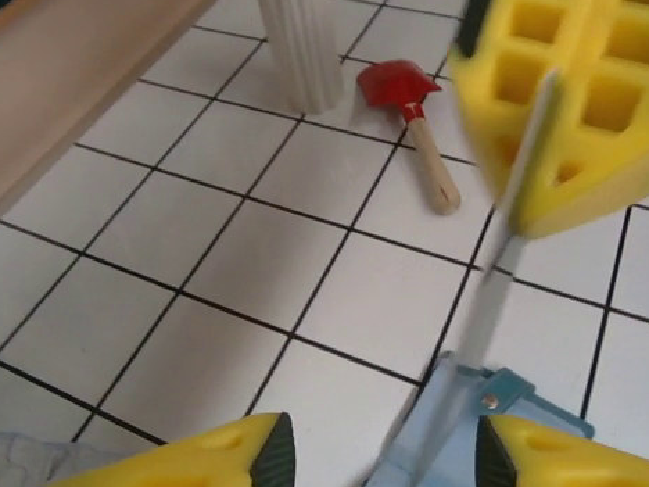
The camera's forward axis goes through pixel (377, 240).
**Estimate the position of the ribbed white vase with respect to the gripper's fingertips: three numbers x, y, z in meters, camera axes x right, y up, z backward.**
(-0.070, 0.216, -0.337)

**Where would the red spade be in the camera's coordinate system (x right, y up, z backward)? Give x, y, z in meters.**
(0.028, 0.133, -0.493)

**Assuming camera axes x right, y up, z backward, what's the position vector of the credit card with respect to the gripper fingertips, in meters?**
(0.027, 0.038, -0.024)

